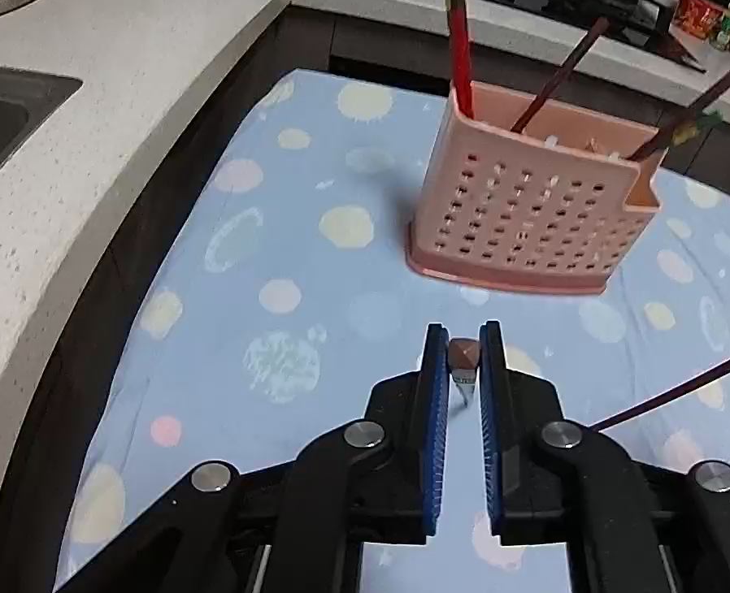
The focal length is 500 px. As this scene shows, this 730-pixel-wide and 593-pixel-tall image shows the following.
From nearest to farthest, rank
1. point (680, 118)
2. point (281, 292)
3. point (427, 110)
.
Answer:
point (680, 118) → point (281, 292) → point (427, 110)

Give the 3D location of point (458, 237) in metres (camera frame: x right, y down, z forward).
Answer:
(0.070, -0.044, 0.368)

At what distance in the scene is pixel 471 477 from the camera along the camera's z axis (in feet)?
0.986

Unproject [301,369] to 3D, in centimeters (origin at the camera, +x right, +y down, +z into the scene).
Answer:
(-4.3, 4.9, 32.9)

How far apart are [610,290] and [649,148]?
16.9cm

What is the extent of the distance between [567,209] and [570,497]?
305mm

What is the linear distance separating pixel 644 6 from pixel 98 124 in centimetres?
112.1

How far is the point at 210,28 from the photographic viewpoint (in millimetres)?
494

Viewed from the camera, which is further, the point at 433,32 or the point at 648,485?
the point at 433,32

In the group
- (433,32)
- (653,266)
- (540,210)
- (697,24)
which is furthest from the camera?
(697,24)

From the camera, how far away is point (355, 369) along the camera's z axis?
13.27 inches

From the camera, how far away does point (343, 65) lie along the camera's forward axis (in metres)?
0.751

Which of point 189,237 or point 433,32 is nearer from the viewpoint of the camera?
point 189,237

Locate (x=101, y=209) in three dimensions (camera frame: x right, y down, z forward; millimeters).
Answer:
(-191, -52, 318)

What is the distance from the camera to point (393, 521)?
68mm

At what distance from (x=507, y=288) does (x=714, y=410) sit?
0.215 metres

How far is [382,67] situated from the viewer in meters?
0.745

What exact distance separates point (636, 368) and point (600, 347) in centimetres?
3.7

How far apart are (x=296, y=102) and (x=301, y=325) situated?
0.283m

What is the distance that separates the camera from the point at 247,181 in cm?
43.0

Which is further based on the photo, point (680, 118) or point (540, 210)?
point (540, 210)

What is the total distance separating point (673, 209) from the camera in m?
0.515

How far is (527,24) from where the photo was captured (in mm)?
675
